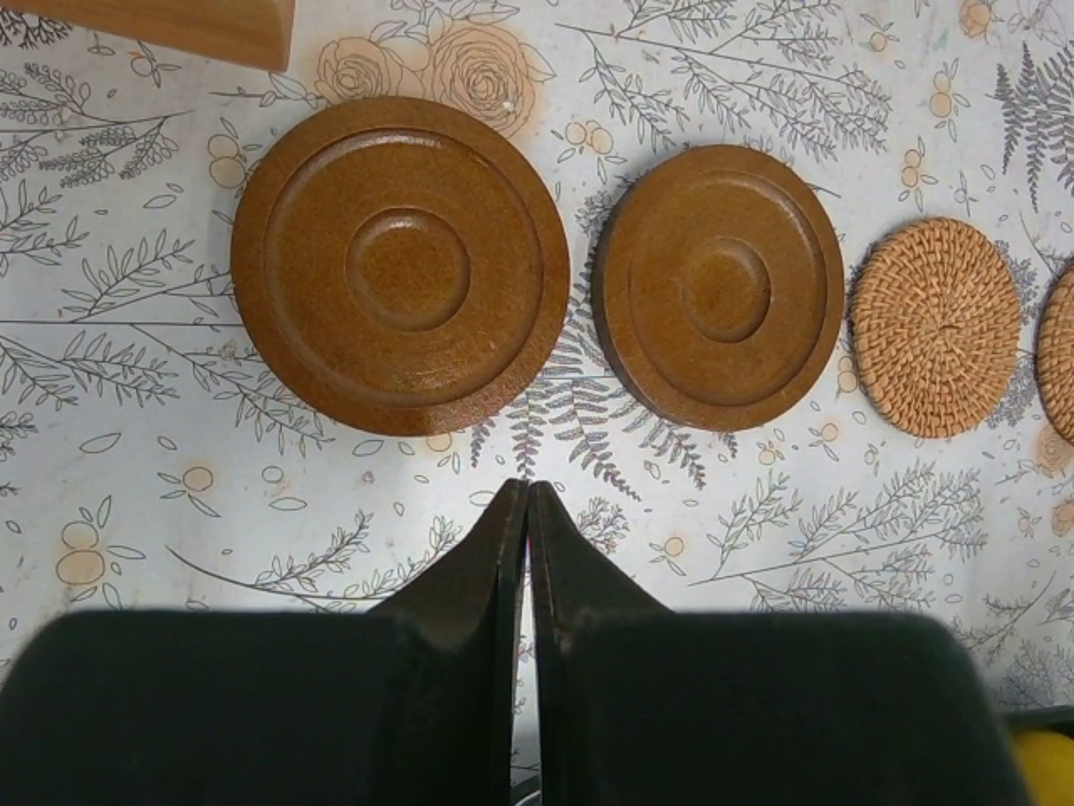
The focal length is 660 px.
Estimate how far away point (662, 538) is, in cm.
26.2
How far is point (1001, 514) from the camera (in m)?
0.323
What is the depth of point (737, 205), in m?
0.251
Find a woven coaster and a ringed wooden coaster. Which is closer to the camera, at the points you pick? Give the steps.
Woven coaster: at (933, 314), depth ≈ 29.1 cm
Ringed wooden coaster: at (400, 264), depth ≈ 21.4 cm
Compare the depths: 21.4 < 29.1
Answer: ringed wooden coaster
